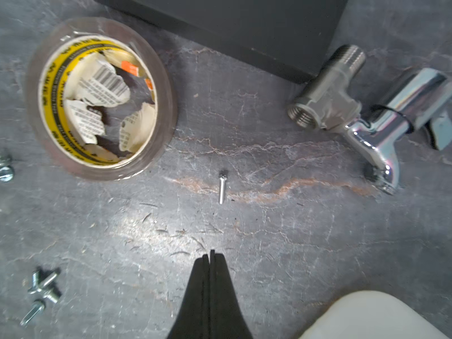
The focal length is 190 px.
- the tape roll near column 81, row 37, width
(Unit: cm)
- 9.9cm
